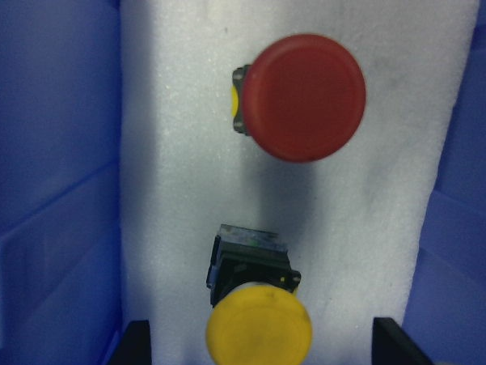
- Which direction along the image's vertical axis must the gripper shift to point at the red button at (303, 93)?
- up
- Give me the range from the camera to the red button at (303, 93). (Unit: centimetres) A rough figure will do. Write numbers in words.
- eleven centimetres
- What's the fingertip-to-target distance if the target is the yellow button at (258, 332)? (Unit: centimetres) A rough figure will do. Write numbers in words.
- three centimetres
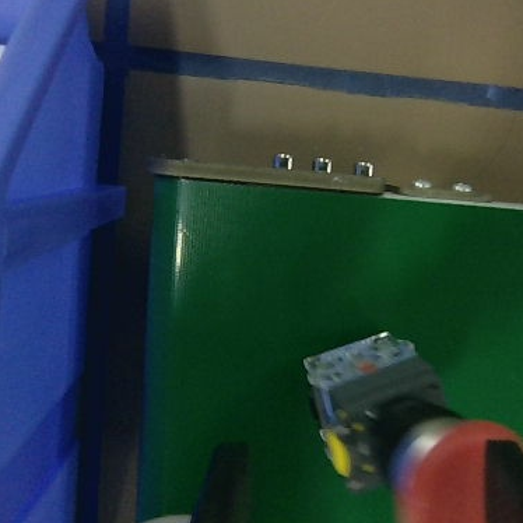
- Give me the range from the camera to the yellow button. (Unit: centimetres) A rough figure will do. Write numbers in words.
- twenty centimetres
